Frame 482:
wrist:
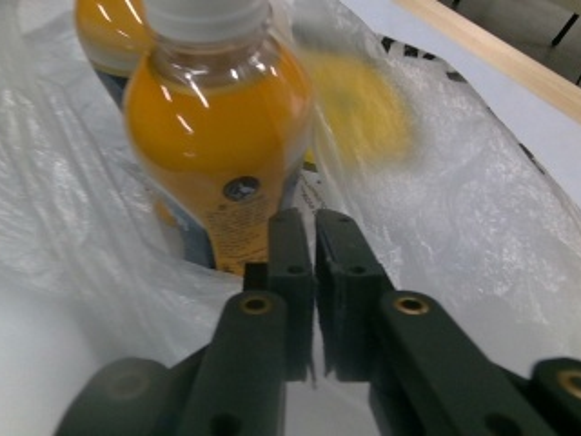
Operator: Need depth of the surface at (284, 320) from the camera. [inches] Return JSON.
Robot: {"value_in": 2.6}
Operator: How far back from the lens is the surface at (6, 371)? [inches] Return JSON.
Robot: {"value_in": 7.3}
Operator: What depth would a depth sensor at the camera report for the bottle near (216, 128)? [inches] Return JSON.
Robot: {"value_in": 4.1}
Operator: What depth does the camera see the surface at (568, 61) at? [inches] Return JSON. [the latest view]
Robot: {"value_in": 59.6}
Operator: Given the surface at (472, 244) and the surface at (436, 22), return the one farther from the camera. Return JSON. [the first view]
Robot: {"value": "surface at (436, 22)"}
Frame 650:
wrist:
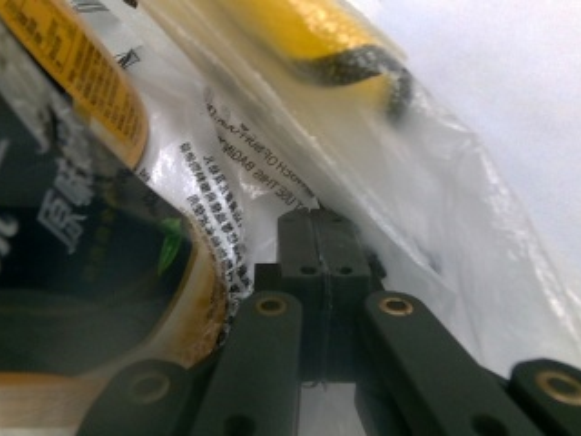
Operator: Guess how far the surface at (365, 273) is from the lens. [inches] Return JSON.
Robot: {"value_in": 3.2}
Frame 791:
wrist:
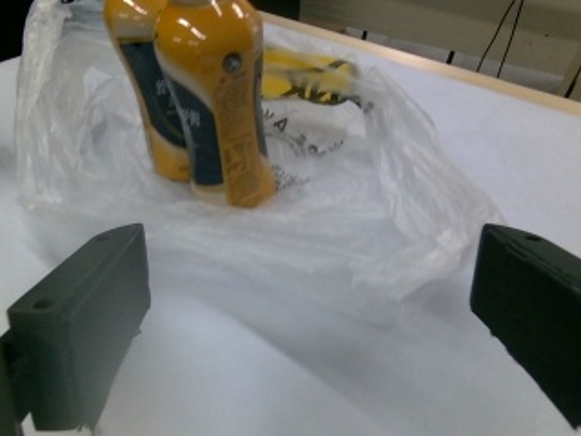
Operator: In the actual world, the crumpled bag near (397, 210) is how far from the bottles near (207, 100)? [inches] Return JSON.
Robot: {"value_in": 5.4}
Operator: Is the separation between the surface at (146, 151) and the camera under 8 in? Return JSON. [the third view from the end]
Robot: {"value": true}
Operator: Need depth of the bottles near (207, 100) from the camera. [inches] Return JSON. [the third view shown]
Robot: {"value_in": 8.3}
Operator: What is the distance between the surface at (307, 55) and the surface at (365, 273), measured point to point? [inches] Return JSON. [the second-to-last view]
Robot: {"value_in": 2.4}
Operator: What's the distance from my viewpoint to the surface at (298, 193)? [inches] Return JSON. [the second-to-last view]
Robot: {"value_in": 5.3}
